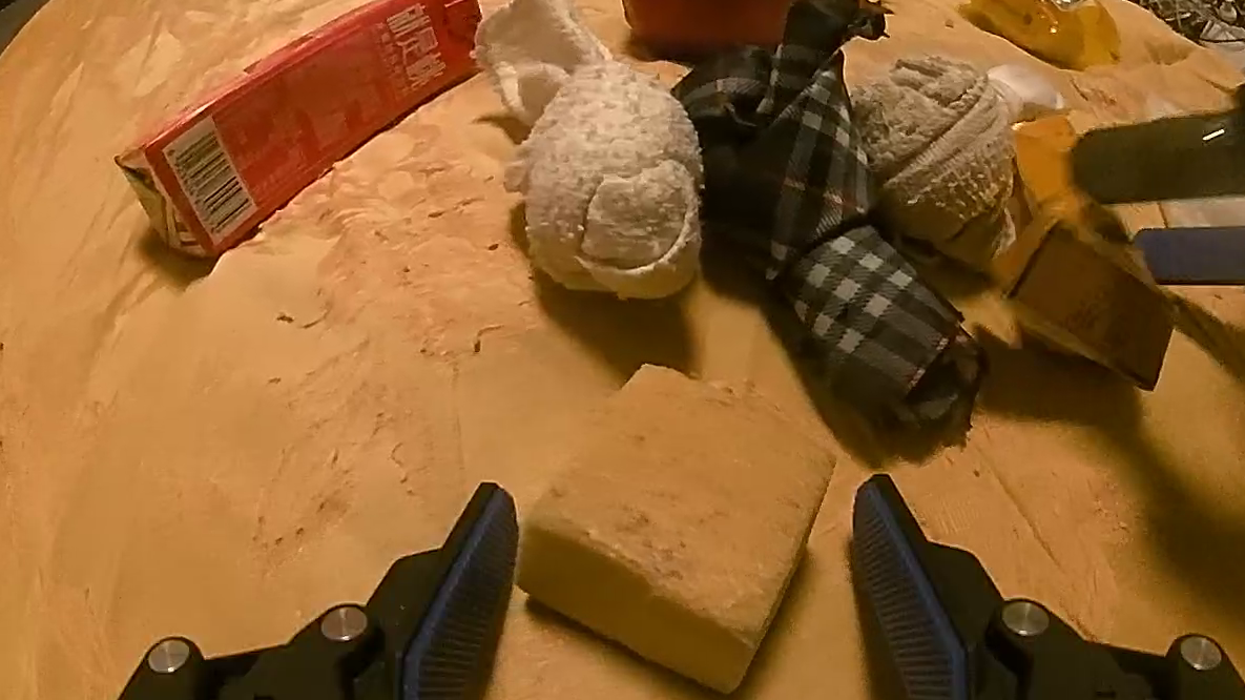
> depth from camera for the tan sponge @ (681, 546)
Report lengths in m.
0.090 m
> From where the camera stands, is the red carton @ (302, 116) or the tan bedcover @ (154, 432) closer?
the tan bedcover
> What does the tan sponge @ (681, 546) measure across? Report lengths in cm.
3.9 cm
